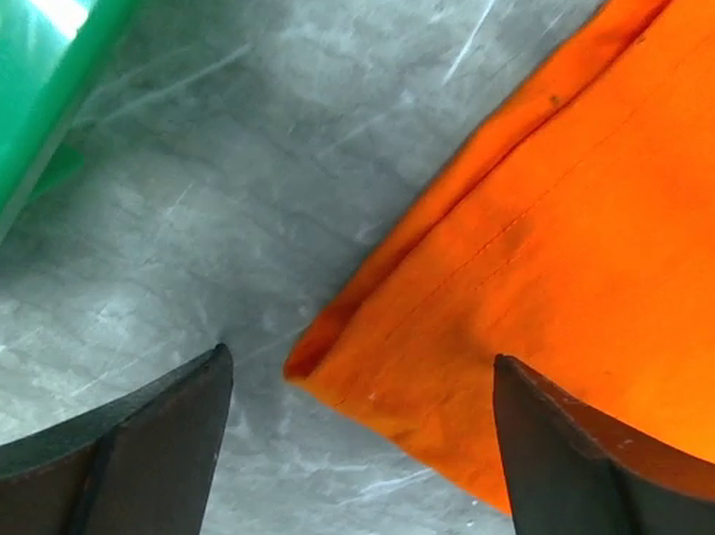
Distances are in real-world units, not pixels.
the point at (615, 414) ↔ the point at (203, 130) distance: 13.8 centimeters.
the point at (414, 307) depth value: 14.3 centimeters.
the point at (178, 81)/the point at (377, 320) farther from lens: The point at (377, 320).
